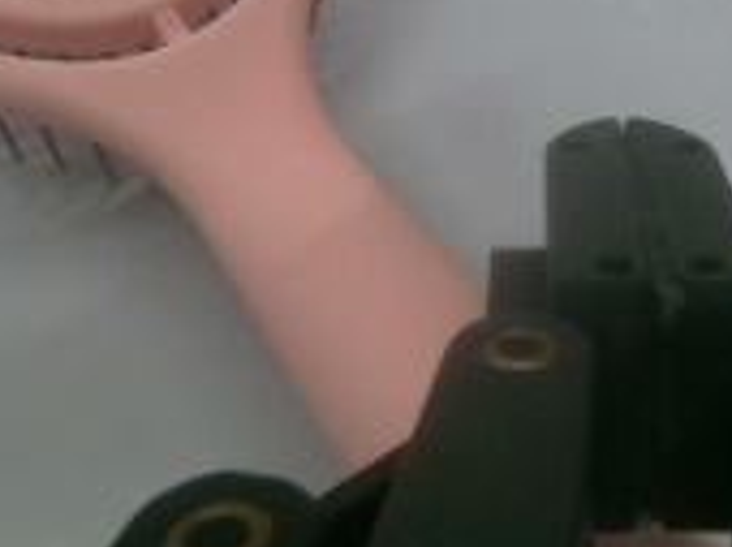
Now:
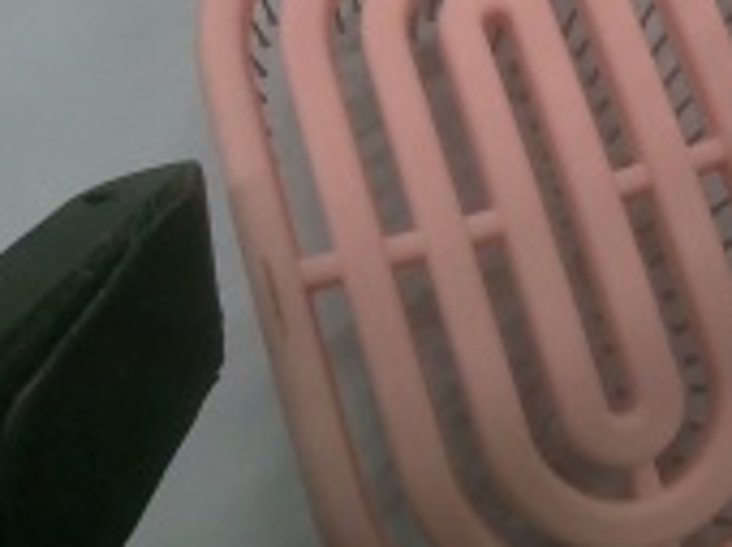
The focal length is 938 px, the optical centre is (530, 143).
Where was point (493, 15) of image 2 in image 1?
out of view
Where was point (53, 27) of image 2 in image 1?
out of view
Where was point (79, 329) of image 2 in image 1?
on the gripper
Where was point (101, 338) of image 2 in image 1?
on the gripper
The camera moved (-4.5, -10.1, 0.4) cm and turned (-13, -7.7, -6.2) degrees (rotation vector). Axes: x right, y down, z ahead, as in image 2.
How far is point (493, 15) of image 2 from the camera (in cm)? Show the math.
Match in image 1: out of view, so can't triangulate
Depth by eye ≈ 11.4 cm
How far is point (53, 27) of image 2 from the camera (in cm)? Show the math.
Match in image 1: out of view, so can't triangulate
Depth by eye ≈ 14.3 cm
